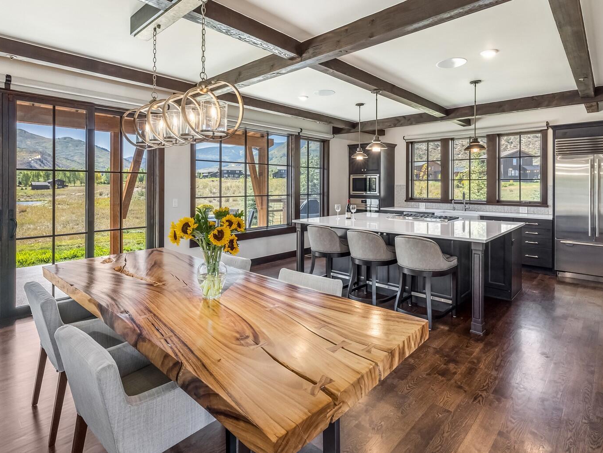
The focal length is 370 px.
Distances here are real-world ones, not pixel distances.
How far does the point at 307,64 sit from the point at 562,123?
173 inches

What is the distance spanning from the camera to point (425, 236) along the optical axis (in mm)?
3458

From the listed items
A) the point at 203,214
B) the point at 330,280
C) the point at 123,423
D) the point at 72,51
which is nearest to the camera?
the point at 123,423

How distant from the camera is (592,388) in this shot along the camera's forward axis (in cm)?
232

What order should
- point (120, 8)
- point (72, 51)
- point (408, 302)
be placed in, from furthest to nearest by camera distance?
point (408, 302), point (72, 51), point (120, 8)

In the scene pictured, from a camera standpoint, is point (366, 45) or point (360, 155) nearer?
point (366, 45)

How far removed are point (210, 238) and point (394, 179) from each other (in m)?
6.08

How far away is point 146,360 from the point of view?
1794 mm

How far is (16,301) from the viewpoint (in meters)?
3.67

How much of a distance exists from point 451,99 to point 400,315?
4.44 meters

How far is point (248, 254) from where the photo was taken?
5939mm

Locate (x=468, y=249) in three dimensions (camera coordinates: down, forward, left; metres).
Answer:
(0.24, 3.84, -1.75)

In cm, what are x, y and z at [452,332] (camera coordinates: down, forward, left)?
(94, 328, -135)

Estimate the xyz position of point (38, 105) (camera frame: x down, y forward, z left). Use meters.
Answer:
(-1.20, 3.71, 2.60)

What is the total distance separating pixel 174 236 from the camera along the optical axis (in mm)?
1807

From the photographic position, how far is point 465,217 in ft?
19.3

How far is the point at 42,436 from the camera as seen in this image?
1.93 meters

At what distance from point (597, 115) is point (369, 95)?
3229 mm

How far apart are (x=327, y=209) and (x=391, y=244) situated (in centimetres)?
331

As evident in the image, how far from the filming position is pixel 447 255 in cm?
366

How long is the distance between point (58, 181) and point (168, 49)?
5.99ft

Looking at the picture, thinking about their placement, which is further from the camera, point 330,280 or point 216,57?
point 216,57

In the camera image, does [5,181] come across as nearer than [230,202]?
Yes
